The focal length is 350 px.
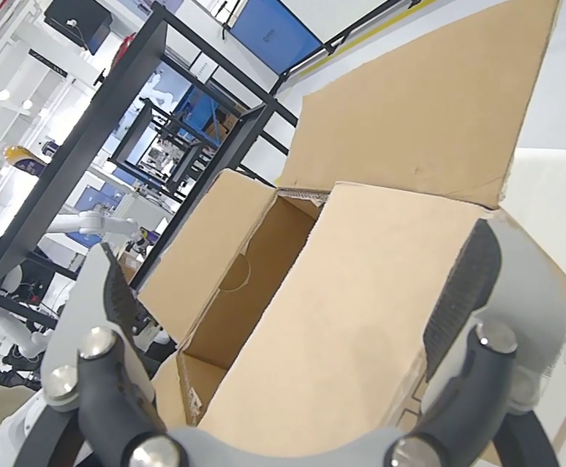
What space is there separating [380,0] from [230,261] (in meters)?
3.07

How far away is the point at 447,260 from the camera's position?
7.01 inches

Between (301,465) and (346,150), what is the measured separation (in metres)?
0.28

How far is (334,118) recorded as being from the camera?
36.5 centimetres

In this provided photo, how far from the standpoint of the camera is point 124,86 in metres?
0.92

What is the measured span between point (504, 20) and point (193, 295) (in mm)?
416

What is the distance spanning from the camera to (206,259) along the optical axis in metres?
0.47

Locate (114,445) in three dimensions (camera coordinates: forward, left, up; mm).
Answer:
(69, 31, -39)

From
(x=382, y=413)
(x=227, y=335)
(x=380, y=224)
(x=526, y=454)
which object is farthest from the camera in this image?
(x=227, y=335)

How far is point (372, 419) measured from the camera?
175 millimetres

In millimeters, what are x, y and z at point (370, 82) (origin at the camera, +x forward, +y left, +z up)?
(313, -77, 134)

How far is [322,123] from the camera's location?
1.278ft

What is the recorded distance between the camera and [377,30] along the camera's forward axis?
9.391ft

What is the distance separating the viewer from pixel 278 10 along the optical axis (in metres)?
3.44

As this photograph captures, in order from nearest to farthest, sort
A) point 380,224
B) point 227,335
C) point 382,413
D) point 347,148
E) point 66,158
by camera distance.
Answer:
point 382,413 → point 380,224 → point 347,148 → point 227,335 → point 66,158

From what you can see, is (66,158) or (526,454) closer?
(526,454)

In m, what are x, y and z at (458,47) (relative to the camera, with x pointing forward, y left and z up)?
(0.215, -0.112, 0.118)

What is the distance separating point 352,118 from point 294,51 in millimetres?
4106

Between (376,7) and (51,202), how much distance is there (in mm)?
2939

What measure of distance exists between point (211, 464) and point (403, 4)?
10.986 ft

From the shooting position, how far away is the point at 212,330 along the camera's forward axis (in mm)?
439

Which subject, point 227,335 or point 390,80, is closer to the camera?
point 390,80
